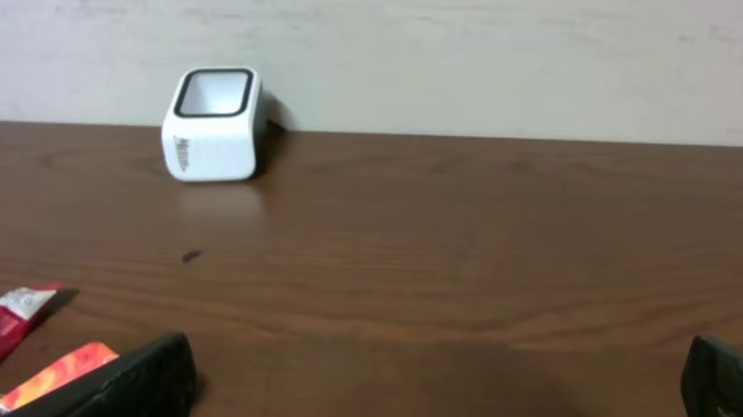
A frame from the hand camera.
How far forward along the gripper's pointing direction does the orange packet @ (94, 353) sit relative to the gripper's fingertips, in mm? approx. 135 mm
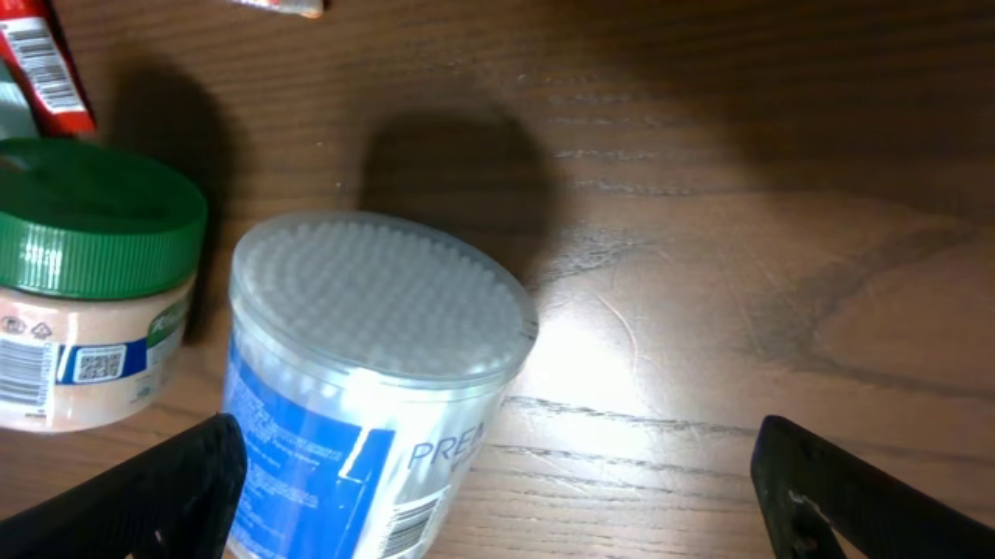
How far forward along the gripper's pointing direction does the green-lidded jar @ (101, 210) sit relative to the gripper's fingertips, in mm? approx. 74 mm
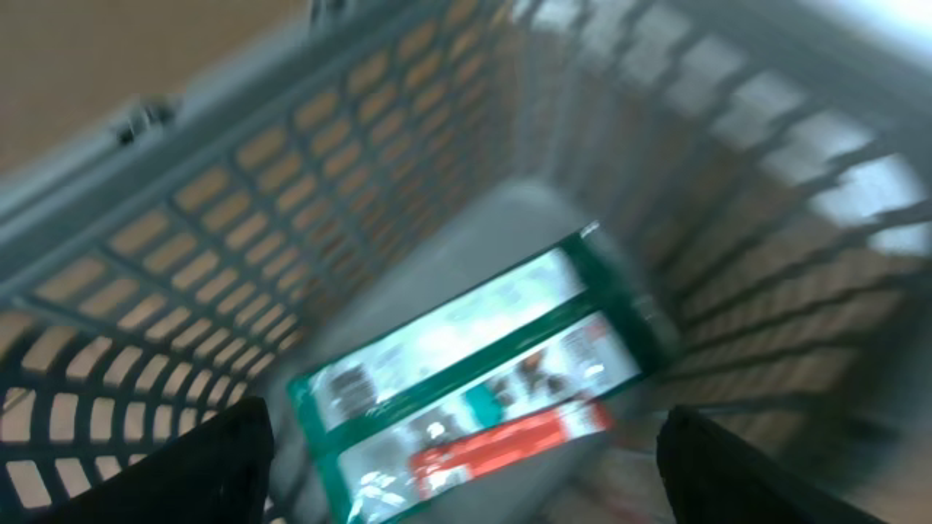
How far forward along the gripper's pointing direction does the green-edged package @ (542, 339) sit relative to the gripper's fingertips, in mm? approx. 266 mm
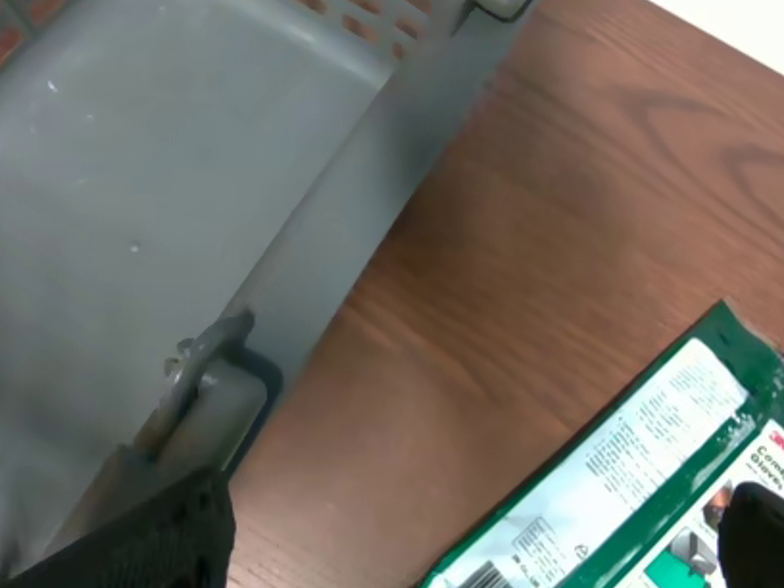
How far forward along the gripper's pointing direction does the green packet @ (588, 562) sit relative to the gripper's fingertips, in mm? approx. 182 mm
